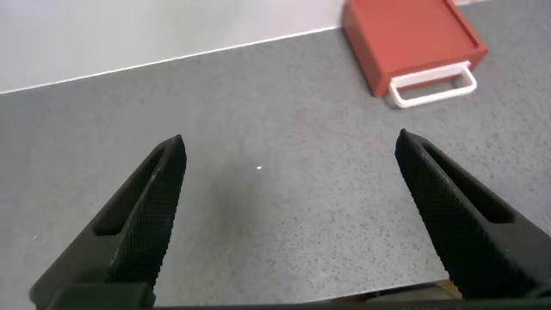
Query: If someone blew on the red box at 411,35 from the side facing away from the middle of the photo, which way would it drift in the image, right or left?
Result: left
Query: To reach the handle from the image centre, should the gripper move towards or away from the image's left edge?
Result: away from
